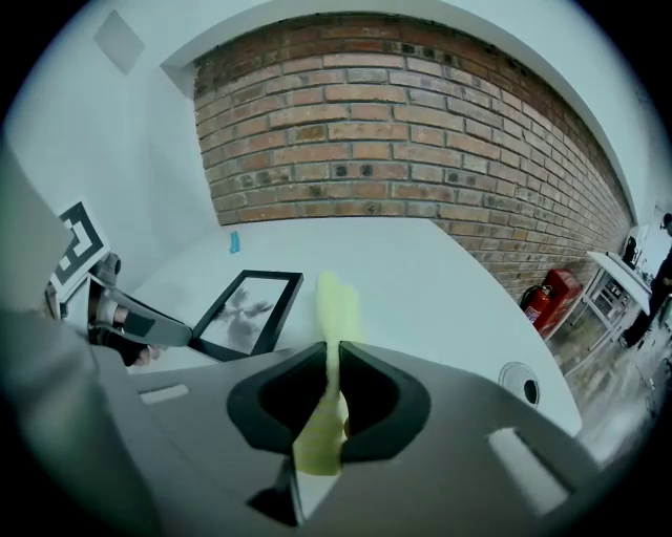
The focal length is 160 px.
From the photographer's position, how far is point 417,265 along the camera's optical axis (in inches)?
10.21

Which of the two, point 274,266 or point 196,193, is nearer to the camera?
point 274,266

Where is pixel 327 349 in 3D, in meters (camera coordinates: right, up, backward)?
(-0.005, -0.062, -0.106)

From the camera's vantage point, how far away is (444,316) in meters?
0.17

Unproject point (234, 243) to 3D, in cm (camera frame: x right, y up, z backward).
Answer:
(-26.4, 5.6, -37.3)

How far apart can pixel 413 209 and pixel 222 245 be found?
601 mm

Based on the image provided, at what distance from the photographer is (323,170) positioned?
1.436 feet

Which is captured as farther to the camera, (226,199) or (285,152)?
(226,199)

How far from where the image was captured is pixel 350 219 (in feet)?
1.59

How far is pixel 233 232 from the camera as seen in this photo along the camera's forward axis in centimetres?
45.6

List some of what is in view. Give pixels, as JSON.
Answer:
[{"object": "pale yellow soft cloth", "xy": [331, 298]}]

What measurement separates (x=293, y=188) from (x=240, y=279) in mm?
364

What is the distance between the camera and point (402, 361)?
0.246 ft

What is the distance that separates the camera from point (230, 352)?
133 millimetres

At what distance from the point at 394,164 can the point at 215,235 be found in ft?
2.06

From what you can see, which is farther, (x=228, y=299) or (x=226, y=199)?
(x=226, y=199)

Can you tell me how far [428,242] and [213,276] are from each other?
470mm

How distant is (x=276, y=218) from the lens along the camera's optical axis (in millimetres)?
531
